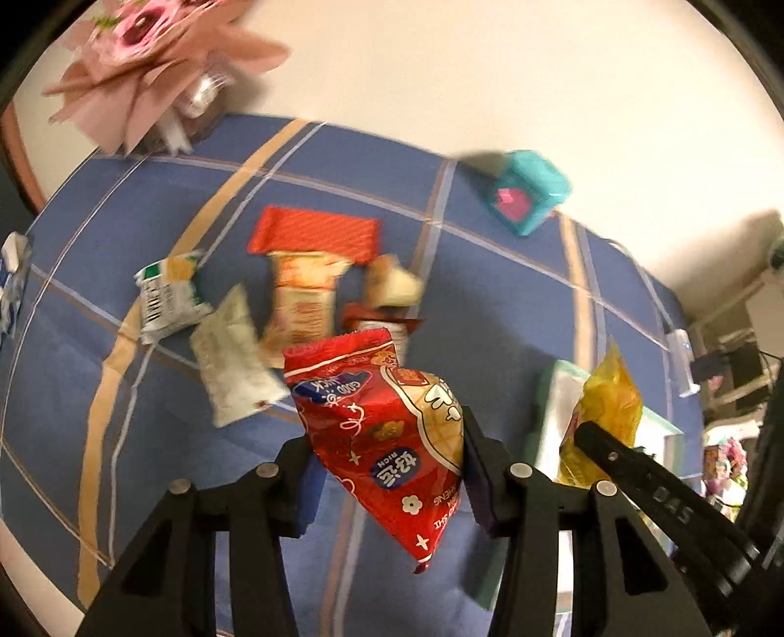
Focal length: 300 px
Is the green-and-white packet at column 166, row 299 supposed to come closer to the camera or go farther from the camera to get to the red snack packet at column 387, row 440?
closer
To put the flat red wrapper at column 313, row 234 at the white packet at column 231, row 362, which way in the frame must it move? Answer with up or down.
down
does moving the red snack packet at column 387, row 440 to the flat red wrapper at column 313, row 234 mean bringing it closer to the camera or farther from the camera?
farther
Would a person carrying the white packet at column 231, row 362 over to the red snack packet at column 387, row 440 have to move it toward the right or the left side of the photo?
right
